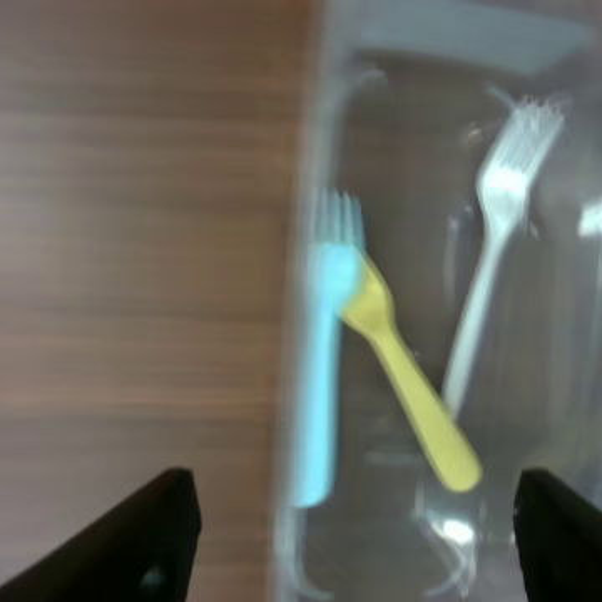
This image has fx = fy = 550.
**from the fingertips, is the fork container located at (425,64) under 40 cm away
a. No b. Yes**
b.

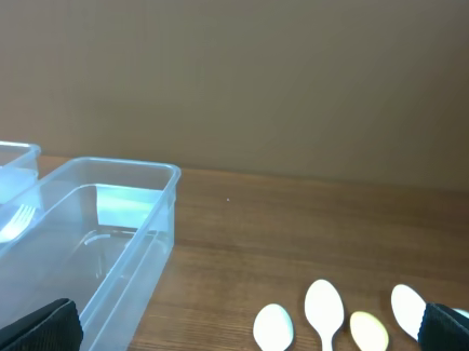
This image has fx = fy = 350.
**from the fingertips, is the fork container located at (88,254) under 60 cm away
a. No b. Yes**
b.

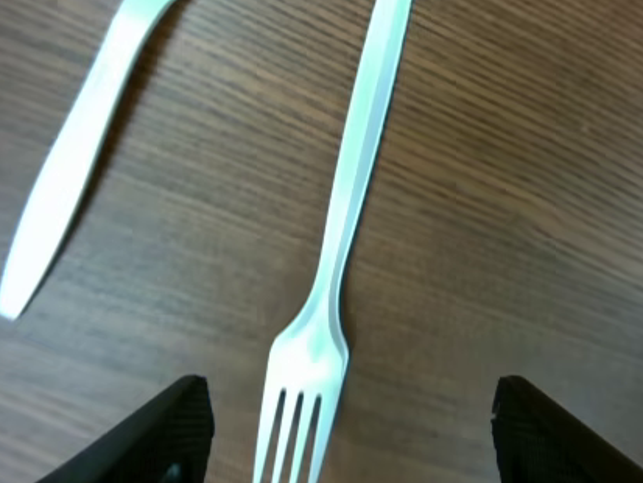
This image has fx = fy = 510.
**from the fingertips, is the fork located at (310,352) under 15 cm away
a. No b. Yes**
b.

